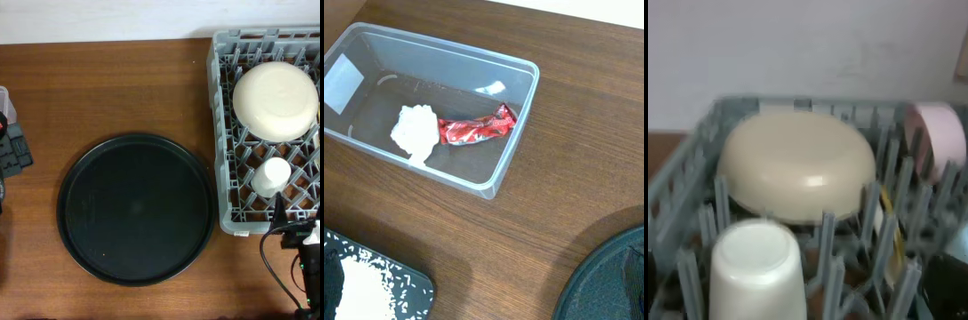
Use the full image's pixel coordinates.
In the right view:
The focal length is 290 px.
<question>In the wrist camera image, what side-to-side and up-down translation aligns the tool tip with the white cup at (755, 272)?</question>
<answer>left: 2.1 centimetres and down: 6.2 centimetres</answer>
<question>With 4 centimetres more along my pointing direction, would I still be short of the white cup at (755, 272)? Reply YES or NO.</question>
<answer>YES</answer>
